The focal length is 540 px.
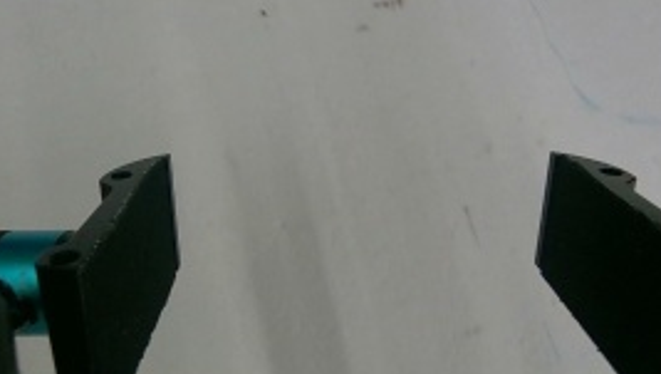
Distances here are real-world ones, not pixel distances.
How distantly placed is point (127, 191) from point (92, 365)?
0.027 metres

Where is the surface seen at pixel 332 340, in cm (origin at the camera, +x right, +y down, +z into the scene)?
(0.1, 5.5, 19.7)

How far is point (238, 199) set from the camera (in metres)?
0.202

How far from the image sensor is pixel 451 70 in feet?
0.728

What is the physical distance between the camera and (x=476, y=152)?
21.7 cm

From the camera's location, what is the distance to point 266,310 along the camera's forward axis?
0.644ft

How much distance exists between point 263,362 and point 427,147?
10.2 centimetres

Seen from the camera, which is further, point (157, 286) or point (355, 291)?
point (355, 291)

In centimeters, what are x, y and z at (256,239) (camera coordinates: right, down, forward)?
(-2.8, 1.9, 20.0)

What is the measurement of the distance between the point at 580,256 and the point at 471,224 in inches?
4.58

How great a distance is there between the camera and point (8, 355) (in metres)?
0.056

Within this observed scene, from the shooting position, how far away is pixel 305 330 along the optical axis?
19.7 cm

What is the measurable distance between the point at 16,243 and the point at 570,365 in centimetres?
19.6

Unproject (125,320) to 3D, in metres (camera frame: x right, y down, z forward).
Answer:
(-0.030, 0.019, 0.078)

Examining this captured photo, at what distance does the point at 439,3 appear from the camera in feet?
0.742

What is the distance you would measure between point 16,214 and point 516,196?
189 millimetres

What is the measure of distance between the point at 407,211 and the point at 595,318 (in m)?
0.119

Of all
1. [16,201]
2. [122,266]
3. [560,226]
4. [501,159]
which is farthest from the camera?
[501,159]

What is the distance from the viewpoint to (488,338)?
20.5 centimetres

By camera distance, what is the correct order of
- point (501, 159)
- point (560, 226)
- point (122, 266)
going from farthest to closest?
1. point (501, 159)
2. point (560, 226)
3. point (122, 266)

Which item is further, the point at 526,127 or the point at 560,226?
the point at 526,127

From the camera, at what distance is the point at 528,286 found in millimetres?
210

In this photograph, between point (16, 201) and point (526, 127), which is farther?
point (526, 127)
